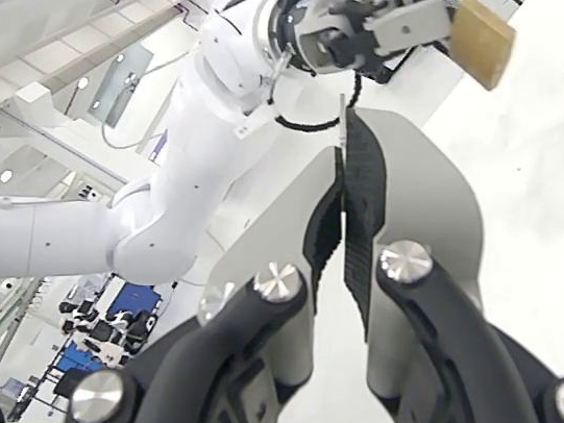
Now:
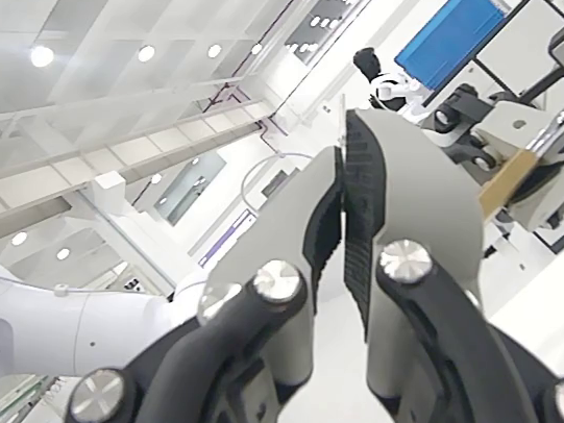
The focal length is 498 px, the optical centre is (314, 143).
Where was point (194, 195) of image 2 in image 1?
[127, 93]
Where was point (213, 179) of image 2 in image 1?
[143, 73]
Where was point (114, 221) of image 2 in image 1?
[49, 133]
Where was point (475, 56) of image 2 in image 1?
out of view
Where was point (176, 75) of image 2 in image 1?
out of view
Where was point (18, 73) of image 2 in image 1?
out of view
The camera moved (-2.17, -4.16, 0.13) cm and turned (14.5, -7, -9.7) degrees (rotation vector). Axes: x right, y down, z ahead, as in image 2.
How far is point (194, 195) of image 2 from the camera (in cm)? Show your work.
Same point in image 1: (127, 93)
Lens distortion: small
Without the rotation = (127, 93) rotated by (-14.5, 7, 9.7) degrees = (194, 194)
Parallax in y = 194 - 195 = -1 px, too small to triangulate
Depth by eye ~ 561.4 cm
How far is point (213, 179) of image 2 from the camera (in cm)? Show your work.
Same point in image 1: (143, 73)
Lens distortion: small
Without the rotation = (143, 73) rotated by (-14.5, 7, 9.7) degrees = (213, 178)
Parallax in y = 178 - 179 = -1 px, too small to triangulate
Depth by eye ~ 559.2 cm
